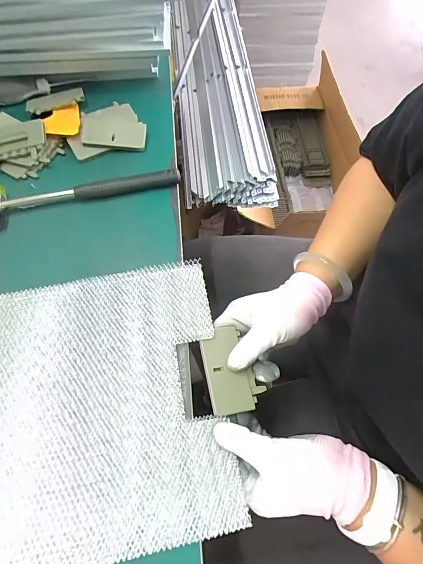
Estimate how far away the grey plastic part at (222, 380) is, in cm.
33.5
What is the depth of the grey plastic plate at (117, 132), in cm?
46.2
